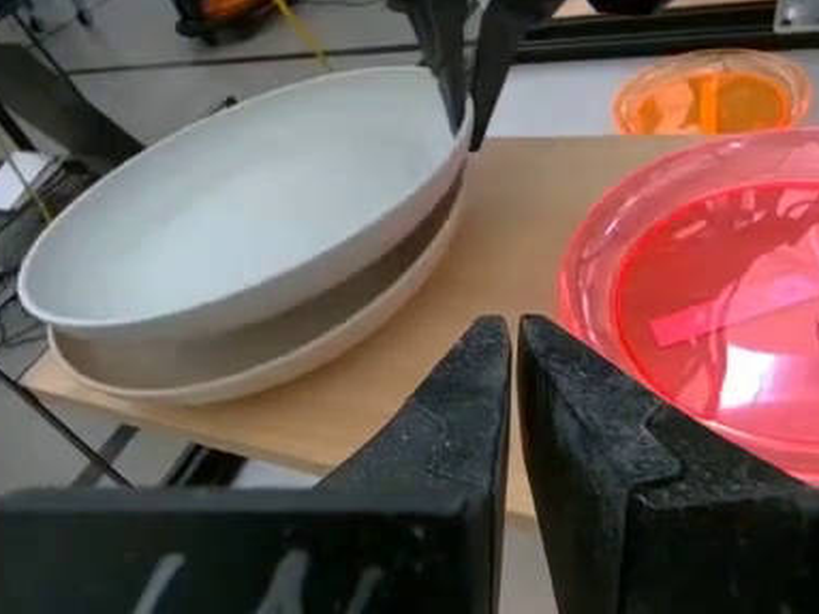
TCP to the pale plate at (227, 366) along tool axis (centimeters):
12
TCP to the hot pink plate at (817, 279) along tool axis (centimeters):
13
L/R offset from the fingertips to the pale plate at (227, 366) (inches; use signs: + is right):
-4
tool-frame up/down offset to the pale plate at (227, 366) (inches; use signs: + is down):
3
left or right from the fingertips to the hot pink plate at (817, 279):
right
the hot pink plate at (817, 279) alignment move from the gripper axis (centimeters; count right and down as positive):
(12, 4)
